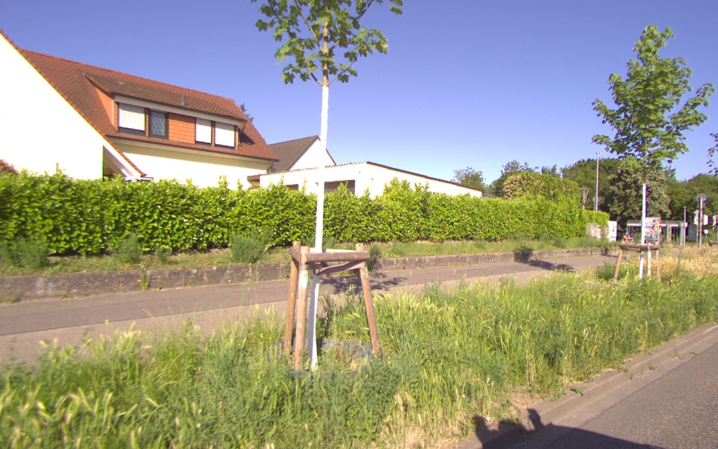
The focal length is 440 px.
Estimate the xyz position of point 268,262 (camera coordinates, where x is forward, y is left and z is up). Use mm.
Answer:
(9208, 1880, -770)

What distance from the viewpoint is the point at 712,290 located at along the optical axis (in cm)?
775

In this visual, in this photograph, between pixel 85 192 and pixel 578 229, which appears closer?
pixel 85 192

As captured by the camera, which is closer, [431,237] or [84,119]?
[431,237]

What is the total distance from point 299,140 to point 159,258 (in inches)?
1526

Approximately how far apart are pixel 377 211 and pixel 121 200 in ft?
23.0

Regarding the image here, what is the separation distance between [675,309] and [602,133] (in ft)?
16.5

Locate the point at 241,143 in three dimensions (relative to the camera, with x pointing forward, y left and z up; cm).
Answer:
(2096, 554, 371)

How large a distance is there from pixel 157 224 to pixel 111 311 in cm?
324

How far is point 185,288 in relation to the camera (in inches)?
310

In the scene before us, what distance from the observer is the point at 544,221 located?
21501 mm

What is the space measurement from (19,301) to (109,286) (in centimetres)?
117

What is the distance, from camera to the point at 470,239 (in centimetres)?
1726

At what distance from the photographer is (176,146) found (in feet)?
60.8

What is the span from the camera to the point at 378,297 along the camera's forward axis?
24.7ft

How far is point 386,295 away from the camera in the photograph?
7699 mm

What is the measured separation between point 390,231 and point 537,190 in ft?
46.2

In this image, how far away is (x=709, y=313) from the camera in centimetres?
704

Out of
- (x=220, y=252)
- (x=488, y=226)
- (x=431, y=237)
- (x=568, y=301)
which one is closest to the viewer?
(x=568, y=301)

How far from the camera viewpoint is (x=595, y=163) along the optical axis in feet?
226

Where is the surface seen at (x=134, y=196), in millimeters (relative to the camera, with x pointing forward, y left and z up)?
(8577, 4299, 510)

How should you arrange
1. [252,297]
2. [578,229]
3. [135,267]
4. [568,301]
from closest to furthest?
[568,301] → [252,297] → [135,267] → [578,229]

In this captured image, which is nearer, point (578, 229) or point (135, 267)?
point (135, 267)
